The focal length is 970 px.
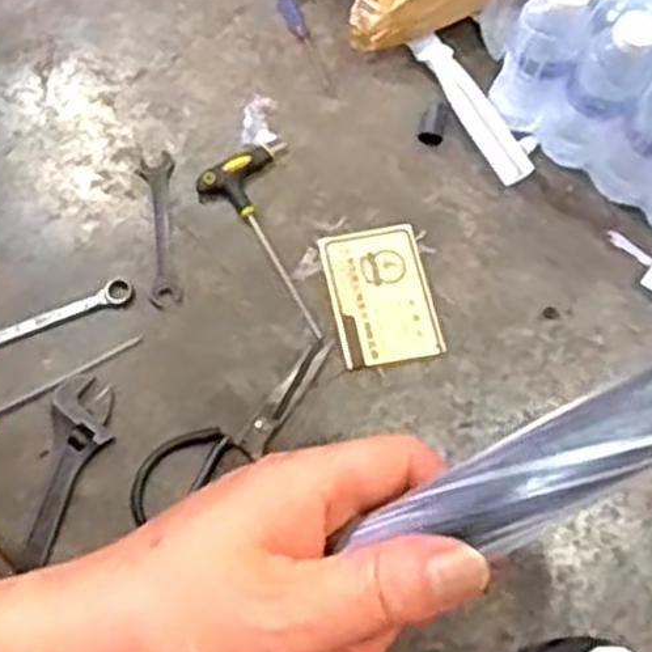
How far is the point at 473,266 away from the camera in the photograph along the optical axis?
0.954 metres

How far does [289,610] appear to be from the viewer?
29.8 centimetres

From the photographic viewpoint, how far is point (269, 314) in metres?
0.925

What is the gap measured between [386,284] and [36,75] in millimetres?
425

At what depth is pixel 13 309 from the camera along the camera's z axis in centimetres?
90.1

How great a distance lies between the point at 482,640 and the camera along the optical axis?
854mm

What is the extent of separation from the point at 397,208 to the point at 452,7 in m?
0.214

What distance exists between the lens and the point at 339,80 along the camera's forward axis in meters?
0.994

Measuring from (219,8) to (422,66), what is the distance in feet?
0.749

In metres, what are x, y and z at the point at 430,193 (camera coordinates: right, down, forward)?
(0.103, -0.135, 0.971)

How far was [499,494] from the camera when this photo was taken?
321 millimetres

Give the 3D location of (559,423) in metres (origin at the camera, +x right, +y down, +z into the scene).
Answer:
(0.074, 0.030, 0.326)

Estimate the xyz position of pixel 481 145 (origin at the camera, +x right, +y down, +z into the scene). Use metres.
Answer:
(0.156, -0.184, 0.978)

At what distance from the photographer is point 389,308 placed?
0.926 m

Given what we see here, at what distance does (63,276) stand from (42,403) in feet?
0.405

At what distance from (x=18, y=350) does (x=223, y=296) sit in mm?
194

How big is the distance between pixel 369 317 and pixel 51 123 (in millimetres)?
379

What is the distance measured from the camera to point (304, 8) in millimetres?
1017
